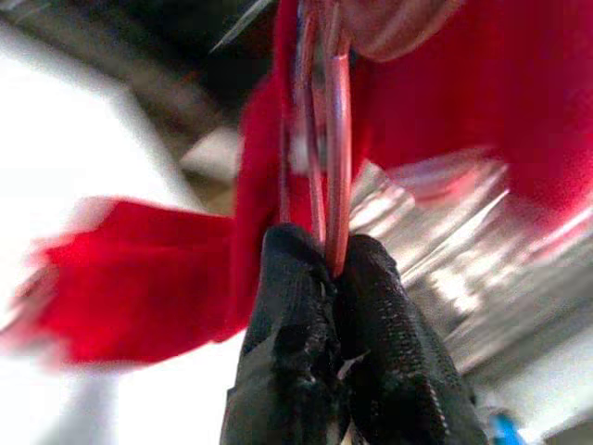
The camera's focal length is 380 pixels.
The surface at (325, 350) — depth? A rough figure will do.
Its depth is about 6 cm.
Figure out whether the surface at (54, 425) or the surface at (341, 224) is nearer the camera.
That's the surface at (341, 224).
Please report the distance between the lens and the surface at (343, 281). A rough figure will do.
Estimated at 7 cm.
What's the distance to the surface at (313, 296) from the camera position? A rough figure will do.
Roughly 7 cm from the viewpoint.
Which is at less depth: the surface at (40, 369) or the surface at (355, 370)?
Looks like the surface at (355, 370).
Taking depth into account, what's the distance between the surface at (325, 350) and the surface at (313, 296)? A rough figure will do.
~1 cm
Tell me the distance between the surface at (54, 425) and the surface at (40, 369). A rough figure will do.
That's roughly 4 cm.
